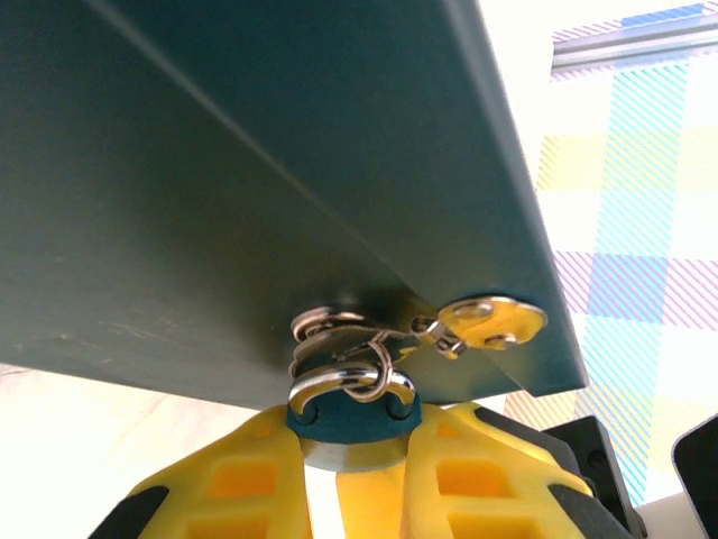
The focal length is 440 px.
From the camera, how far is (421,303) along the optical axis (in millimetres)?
79

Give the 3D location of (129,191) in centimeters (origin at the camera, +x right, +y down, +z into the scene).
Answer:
(-2.7, -1.0, 5.3)

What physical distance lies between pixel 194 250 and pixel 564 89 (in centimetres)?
75.0

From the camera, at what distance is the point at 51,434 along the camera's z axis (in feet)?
0.386

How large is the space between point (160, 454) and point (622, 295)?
607mm

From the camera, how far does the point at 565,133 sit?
0.657m

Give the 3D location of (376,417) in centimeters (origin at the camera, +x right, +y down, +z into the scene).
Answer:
(0.5, 2.8, 8.3)

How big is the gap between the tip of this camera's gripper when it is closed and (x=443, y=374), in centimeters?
3.2

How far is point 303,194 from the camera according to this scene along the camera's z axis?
53 millimetres

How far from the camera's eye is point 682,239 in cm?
55.8

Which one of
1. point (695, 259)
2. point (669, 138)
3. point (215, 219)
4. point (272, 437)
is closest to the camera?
point (215, 219)

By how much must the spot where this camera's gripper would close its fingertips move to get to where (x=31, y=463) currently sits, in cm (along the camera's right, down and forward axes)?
(-8.5, 1.5, 2.2)

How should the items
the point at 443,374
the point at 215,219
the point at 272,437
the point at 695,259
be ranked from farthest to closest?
1. the point at 695,259
2. the point at 443,374
3. the point at 272,437
4. the point at 215,219

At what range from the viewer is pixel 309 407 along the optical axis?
3.29 inches

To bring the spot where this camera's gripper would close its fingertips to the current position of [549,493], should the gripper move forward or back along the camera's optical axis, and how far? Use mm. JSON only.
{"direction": "back", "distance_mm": 32}

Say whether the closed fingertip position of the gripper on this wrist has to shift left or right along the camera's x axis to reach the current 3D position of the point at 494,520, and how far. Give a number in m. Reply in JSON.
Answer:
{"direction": "right", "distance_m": 0.017}

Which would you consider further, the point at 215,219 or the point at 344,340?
the point at 344,340

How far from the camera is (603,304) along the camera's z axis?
592mm

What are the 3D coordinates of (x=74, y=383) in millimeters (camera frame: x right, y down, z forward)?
(-78, 31, 122)

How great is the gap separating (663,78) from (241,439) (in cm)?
75.0

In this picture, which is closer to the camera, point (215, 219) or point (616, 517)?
point (215, 219)

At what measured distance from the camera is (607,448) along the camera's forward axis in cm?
14.9

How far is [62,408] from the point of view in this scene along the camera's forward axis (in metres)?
0.120

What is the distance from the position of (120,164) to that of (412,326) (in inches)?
2.26

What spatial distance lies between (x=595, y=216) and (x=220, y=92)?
0.679 m

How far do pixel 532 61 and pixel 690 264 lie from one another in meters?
0.322

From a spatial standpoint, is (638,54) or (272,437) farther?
(638,54)
